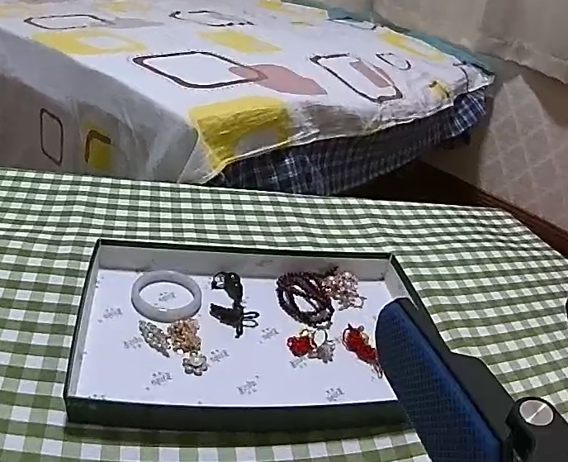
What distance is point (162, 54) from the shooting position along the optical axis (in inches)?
39.72

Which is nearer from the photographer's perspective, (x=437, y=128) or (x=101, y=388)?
(x=101, y=388)

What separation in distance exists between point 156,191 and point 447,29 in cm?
147.5

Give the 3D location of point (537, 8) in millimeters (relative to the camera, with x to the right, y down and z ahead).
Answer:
(940, -720, 1515)

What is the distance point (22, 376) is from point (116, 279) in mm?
157

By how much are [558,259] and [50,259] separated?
0.714m

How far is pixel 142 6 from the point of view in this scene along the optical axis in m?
1.582

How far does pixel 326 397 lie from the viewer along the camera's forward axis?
1.402ft

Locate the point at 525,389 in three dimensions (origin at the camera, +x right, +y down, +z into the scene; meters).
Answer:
(0.257, 0.168, 0.471)

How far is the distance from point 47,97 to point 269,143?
48.4 cm

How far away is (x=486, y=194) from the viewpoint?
1946 millimetres

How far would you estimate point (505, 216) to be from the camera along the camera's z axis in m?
0.845

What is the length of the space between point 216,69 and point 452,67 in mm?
1036

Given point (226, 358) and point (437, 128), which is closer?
point (226, 358)

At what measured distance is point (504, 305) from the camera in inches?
23.34

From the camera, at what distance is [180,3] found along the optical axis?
1.715 meters

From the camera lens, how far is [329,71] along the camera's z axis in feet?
3.966

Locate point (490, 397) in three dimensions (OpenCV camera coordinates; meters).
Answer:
(0.041, 0.032, 0.089)

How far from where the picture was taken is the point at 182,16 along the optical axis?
1491 mm

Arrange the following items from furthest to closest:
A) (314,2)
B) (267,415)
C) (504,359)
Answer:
(314,2) → (504,359) → (267,415)

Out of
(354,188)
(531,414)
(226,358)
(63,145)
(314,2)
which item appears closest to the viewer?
(531,414)

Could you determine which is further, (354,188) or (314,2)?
(314,2)

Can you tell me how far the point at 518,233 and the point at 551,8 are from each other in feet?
3.793
